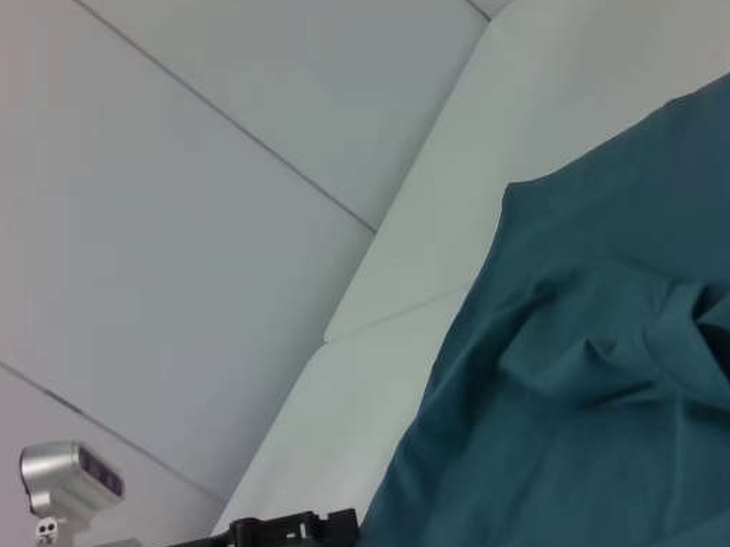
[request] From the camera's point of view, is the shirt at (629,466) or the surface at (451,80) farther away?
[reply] surface at (451,80)
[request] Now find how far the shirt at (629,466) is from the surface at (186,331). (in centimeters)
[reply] 68.6
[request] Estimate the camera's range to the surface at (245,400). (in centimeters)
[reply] 105.1
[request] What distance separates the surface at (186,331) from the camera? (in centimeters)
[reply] 103.6
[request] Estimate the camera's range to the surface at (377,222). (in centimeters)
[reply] 117.3
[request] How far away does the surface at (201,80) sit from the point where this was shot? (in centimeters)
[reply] 109.9
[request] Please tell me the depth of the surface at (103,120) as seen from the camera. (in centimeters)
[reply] 103.7
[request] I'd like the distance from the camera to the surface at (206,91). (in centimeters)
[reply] 110.0
